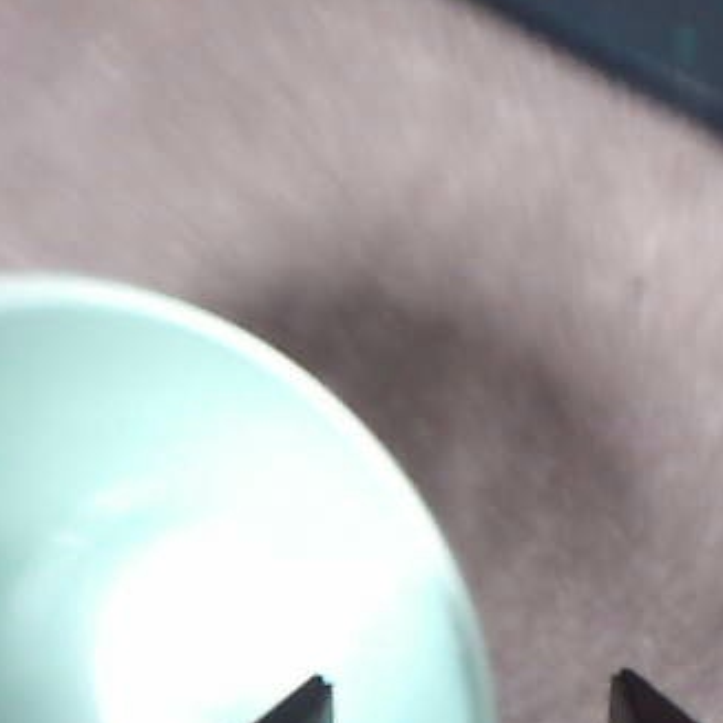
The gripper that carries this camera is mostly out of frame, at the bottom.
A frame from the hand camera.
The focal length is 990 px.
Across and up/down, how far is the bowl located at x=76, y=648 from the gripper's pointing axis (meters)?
Go 0.072 m to the left and 0.025 m down.
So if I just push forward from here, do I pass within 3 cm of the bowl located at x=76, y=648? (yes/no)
No
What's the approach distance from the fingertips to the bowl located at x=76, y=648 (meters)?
Around 0.054 m to go.
